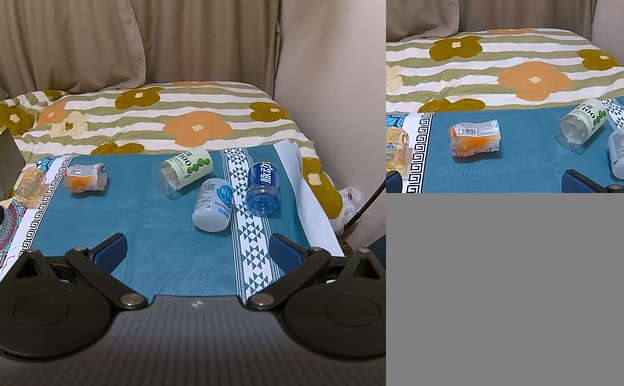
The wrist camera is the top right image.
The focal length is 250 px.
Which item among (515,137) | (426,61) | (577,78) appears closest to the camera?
(515,137)

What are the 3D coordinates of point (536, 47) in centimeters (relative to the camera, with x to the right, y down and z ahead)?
(16.2, -25.0, 123.7)

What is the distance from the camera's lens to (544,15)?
5.152 ft

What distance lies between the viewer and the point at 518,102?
0.880 meters

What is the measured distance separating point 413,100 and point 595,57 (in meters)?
0.864

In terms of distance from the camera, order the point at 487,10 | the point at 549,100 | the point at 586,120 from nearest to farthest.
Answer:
the point at 586,120
the point at 549,100
the point at 487,10

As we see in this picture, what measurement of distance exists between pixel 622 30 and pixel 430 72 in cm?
102.9

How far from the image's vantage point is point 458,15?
131.9 centimetres

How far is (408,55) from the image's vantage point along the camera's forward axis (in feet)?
3.816

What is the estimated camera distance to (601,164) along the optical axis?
0.422 meters

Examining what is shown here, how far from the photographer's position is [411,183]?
0.379 metres

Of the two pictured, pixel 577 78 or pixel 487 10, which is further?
pixel 487 10

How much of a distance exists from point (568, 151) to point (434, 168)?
250 mm

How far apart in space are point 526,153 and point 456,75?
65.6 centimetres

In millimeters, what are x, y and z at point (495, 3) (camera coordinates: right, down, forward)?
(-52, -577, 1468)

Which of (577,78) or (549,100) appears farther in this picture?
(577,78)

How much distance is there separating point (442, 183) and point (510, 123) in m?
0.196

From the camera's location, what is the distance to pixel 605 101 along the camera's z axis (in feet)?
1.955

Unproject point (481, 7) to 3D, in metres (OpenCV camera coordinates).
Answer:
(-0.134, -0.552, 1.467)

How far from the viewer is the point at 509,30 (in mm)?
1447

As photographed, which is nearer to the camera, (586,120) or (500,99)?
(586,120)

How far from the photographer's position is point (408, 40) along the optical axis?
1341 millimetres

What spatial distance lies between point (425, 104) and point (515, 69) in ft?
1.338
